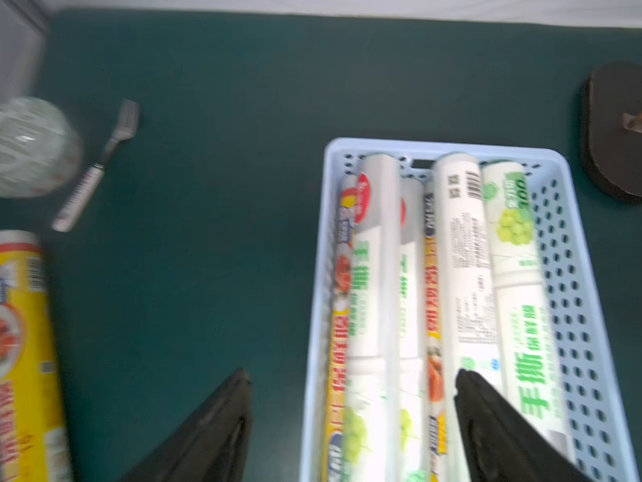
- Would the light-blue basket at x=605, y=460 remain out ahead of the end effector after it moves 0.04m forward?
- Yes
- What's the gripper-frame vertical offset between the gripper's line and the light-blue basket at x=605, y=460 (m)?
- Down 0.166m
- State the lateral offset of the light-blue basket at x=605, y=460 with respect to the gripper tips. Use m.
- Right 0.204m
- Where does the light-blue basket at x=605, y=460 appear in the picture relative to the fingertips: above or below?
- Below
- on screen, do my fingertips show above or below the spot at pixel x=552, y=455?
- Above
